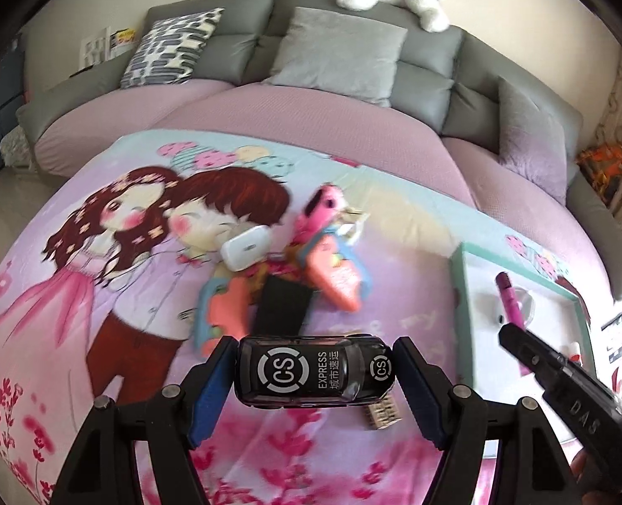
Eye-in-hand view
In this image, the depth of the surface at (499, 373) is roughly 0.19m.
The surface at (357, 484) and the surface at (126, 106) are 0.99m apart.
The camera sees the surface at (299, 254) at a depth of 0.20m.
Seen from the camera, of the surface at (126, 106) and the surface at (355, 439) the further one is the surface at (126, 106).
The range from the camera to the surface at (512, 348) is 0.12m.
